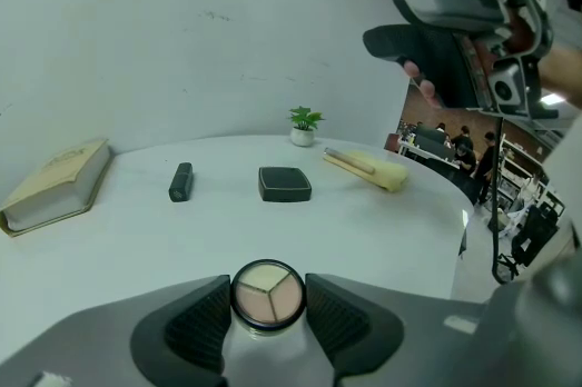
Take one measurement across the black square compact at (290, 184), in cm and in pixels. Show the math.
True span ~ 6.7 cm
Opposite edges: (258, 184), (309, 184)
Apparent span = 309 - 258 = 51 px
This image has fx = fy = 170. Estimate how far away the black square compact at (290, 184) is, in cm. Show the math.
Distance = focal length * true span / apparent span = 170 * 6.7 / 51 = 22.3 cm
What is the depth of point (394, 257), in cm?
14.7
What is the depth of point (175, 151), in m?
0.330
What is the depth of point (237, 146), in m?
0.384
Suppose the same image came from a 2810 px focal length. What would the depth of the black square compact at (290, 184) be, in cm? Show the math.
Distance = focal length * true span / apparent span = 2810 * 6.7 / 51 = 369.2 cm
